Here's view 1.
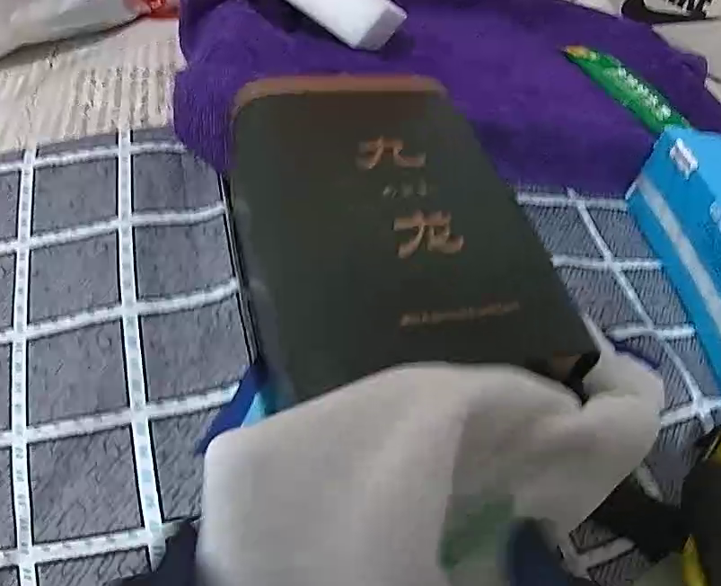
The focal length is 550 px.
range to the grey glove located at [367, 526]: 9.2 centimetres
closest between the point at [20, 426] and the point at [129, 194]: the point at [20, 426]
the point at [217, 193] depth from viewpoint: 21.7 centimetres
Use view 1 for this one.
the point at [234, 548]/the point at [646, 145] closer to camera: the point at [234, 548]
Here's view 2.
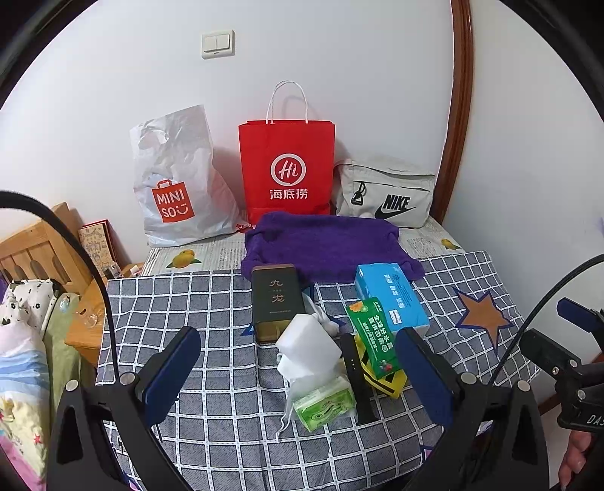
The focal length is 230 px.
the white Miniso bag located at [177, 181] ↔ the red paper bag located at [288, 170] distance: 26.5 centimetres
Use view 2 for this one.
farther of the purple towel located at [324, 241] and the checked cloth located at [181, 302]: the purple towel
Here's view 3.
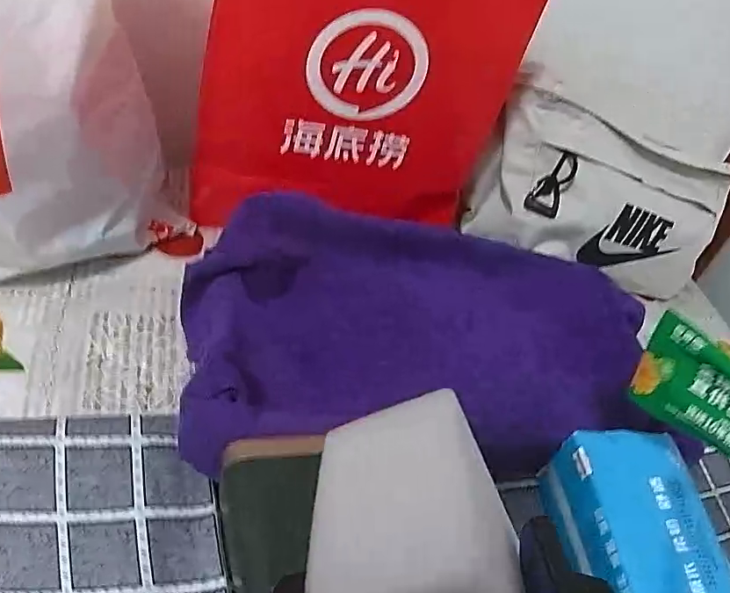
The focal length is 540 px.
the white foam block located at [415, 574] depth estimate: 6.8 centimetres
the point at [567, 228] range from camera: 47.1 centimetres
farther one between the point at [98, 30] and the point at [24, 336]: the point at [24, 336]
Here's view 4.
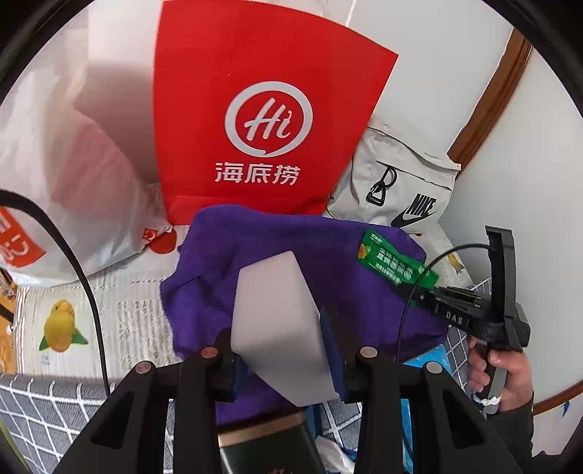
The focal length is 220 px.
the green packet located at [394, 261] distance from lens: 28.2 centimetres
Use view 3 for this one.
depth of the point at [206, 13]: 42.6 centimetres
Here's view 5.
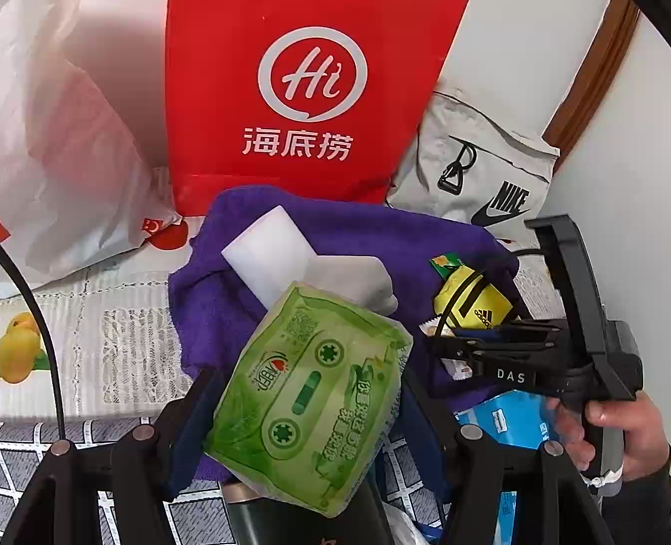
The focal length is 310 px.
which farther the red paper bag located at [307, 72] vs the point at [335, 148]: the point at [335, 148]
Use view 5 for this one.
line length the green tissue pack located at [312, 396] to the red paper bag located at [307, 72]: 21.9 centimetres
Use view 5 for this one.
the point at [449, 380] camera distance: 24.1 centimetres
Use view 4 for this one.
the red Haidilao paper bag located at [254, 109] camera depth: 17.3 centimetres
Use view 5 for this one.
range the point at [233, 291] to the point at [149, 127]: 25.7 centimetres
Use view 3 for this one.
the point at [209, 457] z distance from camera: 23.5 centimetres
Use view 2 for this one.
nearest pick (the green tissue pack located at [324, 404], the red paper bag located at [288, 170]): the green tissue pack
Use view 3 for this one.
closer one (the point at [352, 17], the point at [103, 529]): the point at [103, 529]
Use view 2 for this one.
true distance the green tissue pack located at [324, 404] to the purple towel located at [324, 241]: 39.5 centimetres
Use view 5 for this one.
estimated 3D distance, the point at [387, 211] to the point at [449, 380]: 18.3 centimetres
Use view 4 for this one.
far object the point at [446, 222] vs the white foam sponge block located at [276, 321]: the point at [446, 222]
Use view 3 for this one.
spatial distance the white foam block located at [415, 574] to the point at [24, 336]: 33.6 centimetres
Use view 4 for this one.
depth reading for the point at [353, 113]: 19.7 centimetres
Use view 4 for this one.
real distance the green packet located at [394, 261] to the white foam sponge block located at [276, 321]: 24.7 centimetres
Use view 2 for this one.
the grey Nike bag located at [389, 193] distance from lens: 59.2 centimetres
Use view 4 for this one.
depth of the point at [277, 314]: 8.8 centimetres
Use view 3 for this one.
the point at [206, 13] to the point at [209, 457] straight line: 38.8 centimetres
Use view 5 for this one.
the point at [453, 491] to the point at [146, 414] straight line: 19.7 centimetres
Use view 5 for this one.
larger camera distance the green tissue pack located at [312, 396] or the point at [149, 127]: the point at [149, 127]
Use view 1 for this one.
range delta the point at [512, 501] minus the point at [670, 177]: -12.6 centimetres
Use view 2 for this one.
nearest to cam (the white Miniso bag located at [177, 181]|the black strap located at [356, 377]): the black strap
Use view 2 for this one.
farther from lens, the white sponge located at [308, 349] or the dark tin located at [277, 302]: the dark tin
